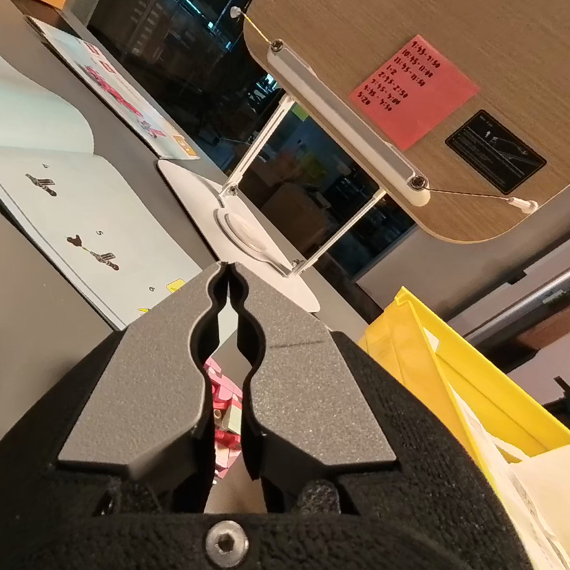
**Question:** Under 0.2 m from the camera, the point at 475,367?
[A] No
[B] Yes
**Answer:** [A] No

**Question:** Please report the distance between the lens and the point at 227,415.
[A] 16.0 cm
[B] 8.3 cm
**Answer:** [A] 16.0 cm

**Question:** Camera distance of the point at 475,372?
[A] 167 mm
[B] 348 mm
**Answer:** [B] 348 mm

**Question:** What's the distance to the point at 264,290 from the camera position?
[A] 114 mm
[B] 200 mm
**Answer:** [A] 114 mm

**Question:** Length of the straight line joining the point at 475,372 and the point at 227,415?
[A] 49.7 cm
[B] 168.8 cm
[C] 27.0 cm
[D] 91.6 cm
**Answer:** [C] 27.0 cm

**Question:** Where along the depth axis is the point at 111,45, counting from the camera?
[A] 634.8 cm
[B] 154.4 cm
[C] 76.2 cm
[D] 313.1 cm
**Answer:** [D] 313.1 cm

